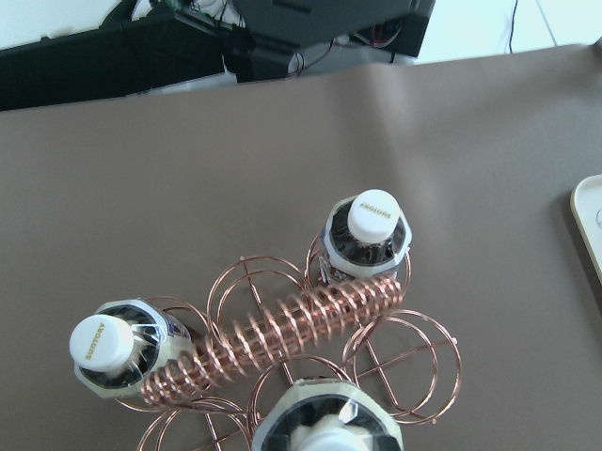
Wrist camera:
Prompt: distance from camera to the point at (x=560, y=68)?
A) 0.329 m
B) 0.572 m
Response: B) 0.572 m

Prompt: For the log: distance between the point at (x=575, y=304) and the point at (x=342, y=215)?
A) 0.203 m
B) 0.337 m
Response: B) 0.337 m

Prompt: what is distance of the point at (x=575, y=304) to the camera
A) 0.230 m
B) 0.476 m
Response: B) 0.476 m

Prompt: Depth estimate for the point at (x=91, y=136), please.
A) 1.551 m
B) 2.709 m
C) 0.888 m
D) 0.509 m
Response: D) 0.509 m

